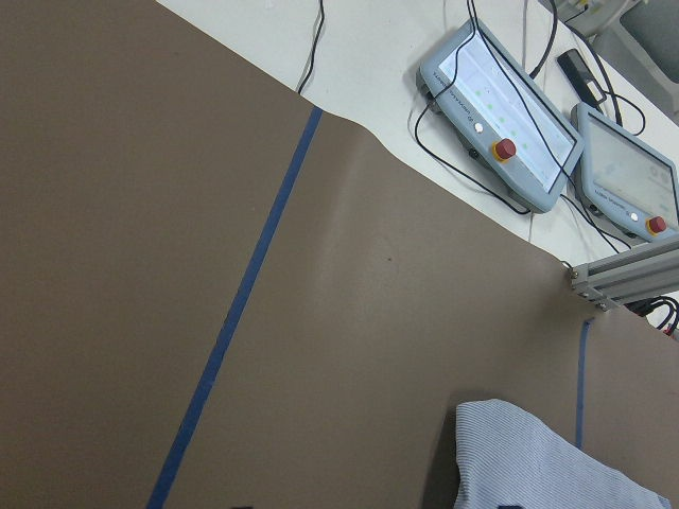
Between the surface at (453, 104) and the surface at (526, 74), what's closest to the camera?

The surface at (453, 104) is closer to the camera.

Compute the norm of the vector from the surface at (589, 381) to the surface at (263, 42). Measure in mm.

Just about 567 mm.

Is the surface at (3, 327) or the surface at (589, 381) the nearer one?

The surface at (3, 327) is nearer.

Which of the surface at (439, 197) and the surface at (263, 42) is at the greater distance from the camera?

It's the surface at (263, 42).

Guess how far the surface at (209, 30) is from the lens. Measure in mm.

Maybe 587 mm.

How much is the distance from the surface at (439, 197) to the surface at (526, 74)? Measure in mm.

Roughly 452 mm.

